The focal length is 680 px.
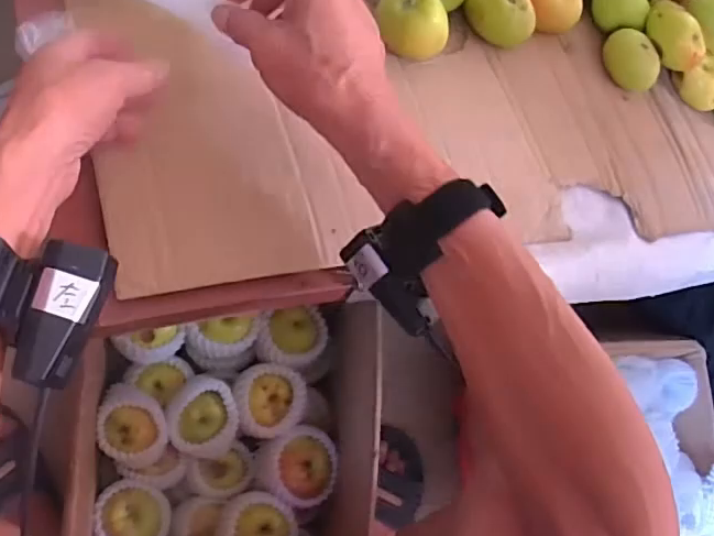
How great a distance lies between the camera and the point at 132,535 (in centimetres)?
62.1

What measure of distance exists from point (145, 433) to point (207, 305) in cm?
24.8

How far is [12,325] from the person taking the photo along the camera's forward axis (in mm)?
275

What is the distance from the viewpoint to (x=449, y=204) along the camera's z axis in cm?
34.9

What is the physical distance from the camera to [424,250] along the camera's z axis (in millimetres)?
357

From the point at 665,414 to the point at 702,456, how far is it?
8.0 cm

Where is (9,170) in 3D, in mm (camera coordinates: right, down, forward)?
(-159, -52, 289)

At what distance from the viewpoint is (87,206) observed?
1.368 feet

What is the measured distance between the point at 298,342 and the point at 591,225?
319 millimetres

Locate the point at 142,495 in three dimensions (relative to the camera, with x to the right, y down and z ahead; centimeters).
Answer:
(-21.9, 23.5, 64.5)

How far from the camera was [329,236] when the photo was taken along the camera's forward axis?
17.88 inches

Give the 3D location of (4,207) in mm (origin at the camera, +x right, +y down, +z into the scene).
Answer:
(-160, -34, 285)

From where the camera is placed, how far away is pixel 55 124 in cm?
31.1

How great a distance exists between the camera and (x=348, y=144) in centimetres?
36.2

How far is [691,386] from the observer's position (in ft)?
2.45
